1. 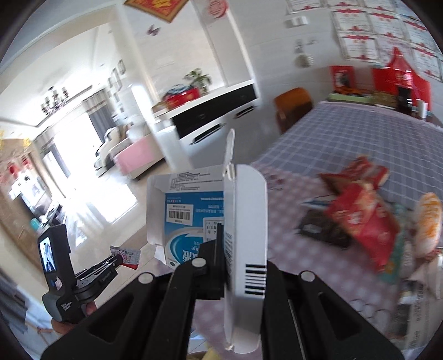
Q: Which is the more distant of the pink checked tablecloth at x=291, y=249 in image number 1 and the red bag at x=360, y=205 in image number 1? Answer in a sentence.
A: Of the pair the pink checked tablecloth at x=291, y=249 in image number 1 and the red bag at x=360, y=205 in image number 1, the one farther out is the pink checked tablecloth.
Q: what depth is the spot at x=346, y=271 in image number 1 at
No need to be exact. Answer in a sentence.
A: The spot at x=346, y=271 in image number 1 sits 16cm from the camera.
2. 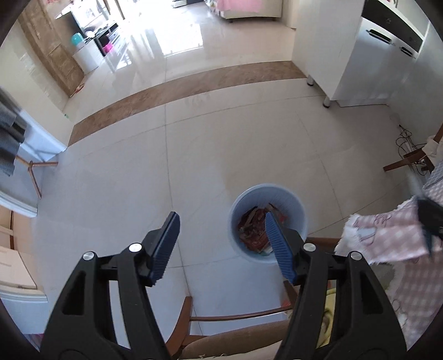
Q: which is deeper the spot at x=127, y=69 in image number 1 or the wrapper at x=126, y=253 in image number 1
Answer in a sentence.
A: Of the pair the spot at x=127, y=69 in image number 1 and the wrapper at x=126, y=253 in image number 1, the one farther out is the spot at x=127, y=69 in image number 1.
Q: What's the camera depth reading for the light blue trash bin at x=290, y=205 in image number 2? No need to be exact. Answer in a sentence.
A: The light blue trash bin at x=290, y=205 in image number 2 lies at roughly 52cm from the camera.
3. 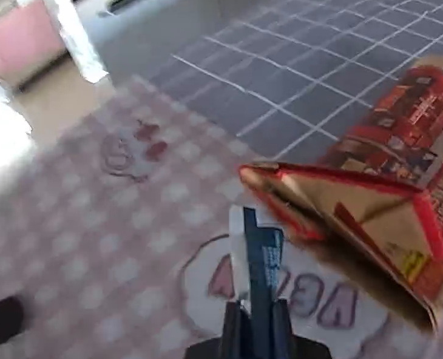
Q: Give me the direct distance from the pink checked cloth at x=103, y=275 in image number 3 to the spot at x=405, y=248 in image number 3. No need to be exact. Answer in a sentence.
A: The 3D distance between the pink checked cloth at x=103, y=275 in image number 3 and the spot at x=405, y=248 in image number 3 comes to 15cm.
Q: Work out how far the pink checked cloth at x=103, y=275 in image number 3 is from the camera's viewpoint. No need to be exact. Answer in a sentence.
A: The pink checked cloth at x=103, y=275 in image number 3 is at a depth of 19cm.
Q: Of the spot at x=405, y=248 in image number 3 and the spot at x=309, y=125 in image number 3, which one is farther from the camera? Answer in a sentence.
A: Of the spot at x=309, y=125 in image number 3 and the spot at x=405, y=248 in image number 3, the one farther from the camera is the spot at x=309, y=125 in image number 3.
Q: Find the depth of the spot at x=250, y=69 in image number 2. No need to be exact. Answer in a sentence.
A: Looking through the camera, the spot at x=250, y=69 in image number 2 is about 113cm away.
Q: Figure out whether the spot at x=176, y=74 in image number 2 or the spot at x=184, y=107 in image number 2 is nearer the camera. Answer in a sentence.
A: Between the spot at x=184, y=107 in image number 2 and the spot at x=176, y=74 in image number 2, the one that comes first in depth is the spot at x=184, y=107 in image number 2.
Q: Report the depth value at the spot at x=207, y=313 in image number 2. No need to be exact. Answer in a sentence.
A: The z-distance from the camera to the spot at x=207, y=313 in image number 2 is 56cm.
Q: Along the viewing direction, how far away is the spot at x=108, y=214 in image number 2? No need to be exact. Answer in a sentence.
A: From the lens, the spot at x=108, y=214 in image number 2 is about 77cm away.
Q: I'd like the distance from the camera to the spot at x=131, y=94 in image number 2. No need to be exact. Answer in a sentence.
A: Judging by eye, the spot at x=131, y=94 in image number 2 is 116cm from the camera.
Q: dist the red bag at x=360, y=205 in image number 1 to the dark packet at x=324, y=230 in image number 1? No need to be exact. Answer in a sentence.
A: A string stretched from the red bag at x=360, y=205 in image number 1 to the dark packet at x=324, y=230 in image number 1 would measure 8cm.
